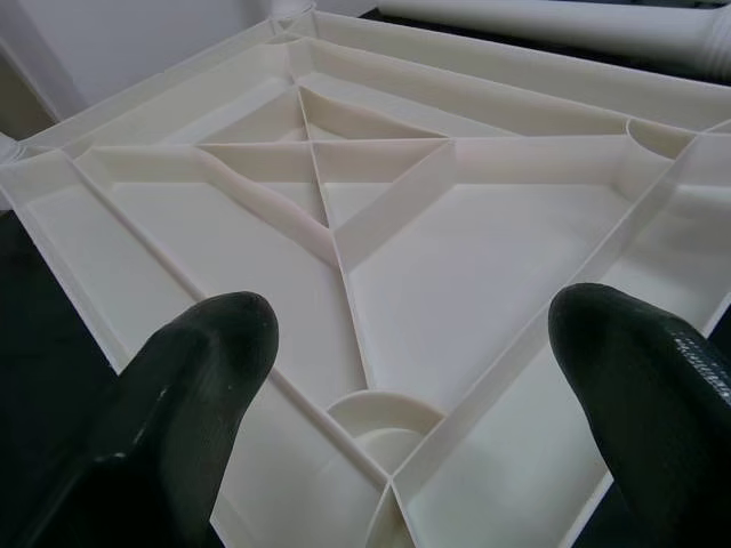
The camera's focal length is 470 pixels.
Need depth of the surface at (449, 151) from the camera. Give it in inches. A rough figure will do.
I'd say 9 in.
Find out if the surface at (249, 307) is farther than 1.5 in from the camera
Yes.
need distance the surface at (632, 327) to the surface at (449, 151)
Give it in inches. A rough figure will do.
About 7 in apart.
